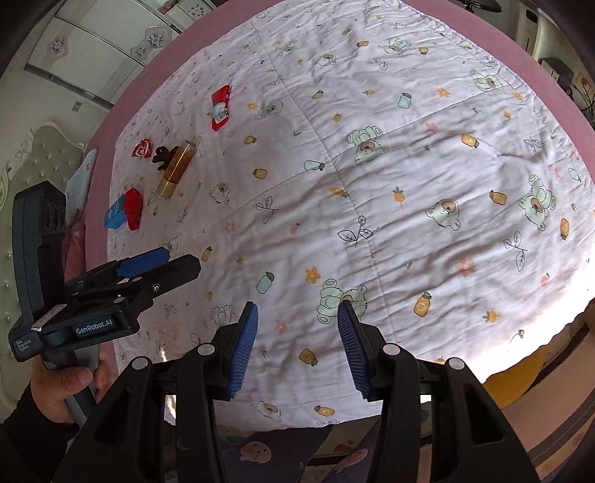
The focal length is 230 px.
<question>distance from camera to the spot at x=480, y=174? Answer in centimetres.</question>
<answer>17.7 cm</answer>
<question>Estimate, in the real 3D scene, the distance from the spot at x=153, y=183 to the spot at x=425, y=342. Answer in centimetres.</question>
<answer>58.4 cm</answer>
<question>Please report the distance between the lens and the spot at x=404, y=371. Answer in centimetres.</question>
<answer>6.3 cm</answer>
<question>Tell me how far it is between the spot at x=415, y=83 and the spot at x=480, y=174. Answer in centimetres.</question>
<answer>15.4 cm</answer>
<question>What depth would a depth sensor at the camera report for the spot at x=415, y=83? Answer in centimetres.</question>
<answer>21.5 cm</answer>
